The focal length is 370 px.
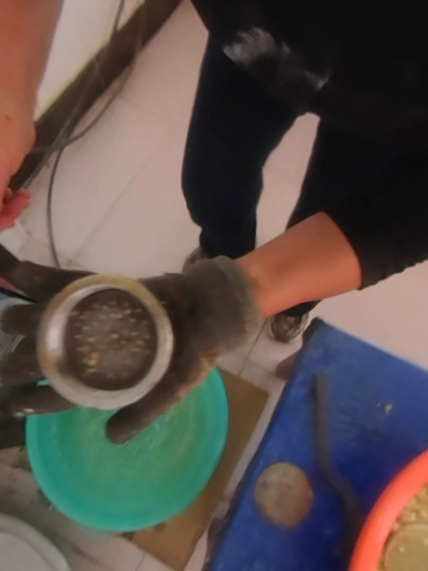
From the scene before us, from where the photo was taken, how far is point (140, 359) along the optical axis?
31.6cm

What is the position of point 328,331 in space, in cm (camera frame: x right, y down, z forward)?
(19.7, 7.9, 64.3)

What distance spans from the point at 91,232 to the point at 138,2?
849 mm

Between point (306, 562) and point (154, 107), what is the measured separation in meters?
1.399

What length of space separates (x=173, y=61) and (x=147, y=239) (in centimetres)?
71.9

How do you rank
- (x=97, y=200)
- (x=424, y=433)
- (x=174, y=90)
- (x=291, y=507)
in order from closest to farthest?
1. (x=291, y=507)
2. (x=424, y=433)
3. (x=97, y=200)
4. (x=174, y=90)

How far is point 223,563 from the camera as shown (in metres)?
0.545

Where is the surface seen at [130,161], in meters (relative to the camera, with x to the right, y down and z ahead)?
(-0.290, -0.431, 1.300)

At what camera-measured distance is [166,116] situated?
54.48 inches

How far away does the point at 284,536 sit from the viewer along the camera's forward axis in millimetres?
549

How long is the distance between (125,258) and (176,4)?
103.1 cm

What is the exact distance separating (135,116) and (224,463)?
1.180 m

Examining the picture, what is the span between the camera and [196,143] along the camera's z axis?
687 millimetres

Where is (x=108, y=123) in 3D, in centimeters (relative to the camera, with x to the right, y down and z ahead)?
(-36.9, -56.5, 130.6)

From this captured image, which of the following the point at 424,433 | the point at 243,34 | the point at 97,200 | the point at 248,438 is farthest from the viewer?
the point at 97,200

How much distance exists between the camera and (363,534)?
40.9 cm

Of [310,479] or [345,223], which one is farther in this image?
[310,479]

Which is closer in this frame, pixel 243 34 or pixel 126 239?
pixel 243 34

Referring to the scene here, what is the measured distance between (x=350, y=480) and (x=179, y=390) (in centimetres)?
40.3

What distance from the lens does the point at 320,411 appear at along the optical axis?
60.7 centimetres

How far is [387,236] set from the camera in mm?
346

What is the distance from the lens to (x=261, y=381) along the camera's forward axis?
107.5 cm

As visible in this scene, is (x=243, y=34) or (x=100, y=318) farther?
(x=100, y=318)
